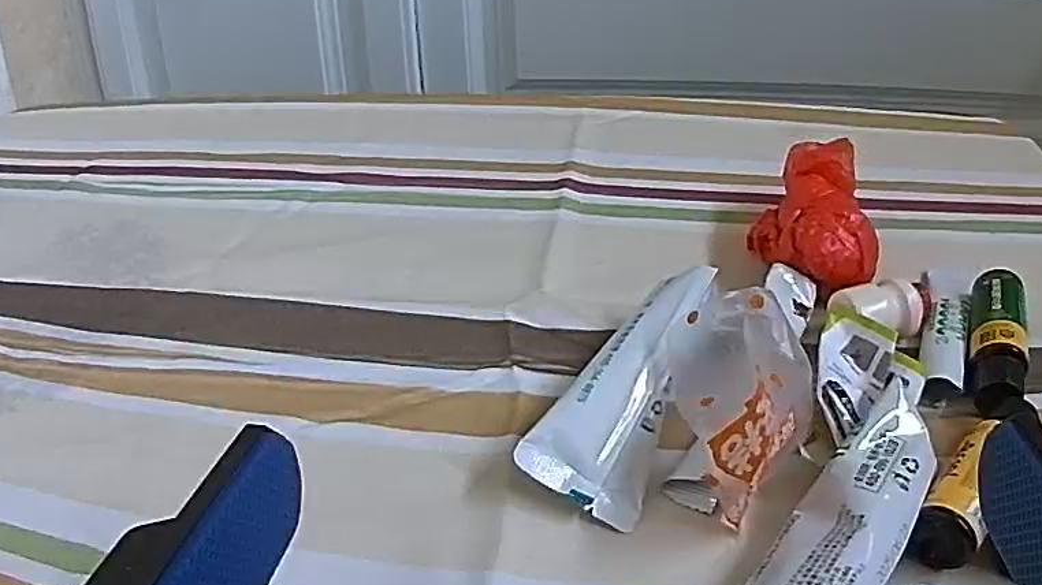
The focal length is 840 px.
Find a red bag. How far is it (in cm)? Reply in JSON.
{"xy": [817, 228], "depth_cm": 33.1}
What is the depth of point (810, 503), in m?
0.229
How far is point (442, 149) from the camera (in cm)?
46.6
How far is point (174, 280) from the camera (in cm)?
34.6
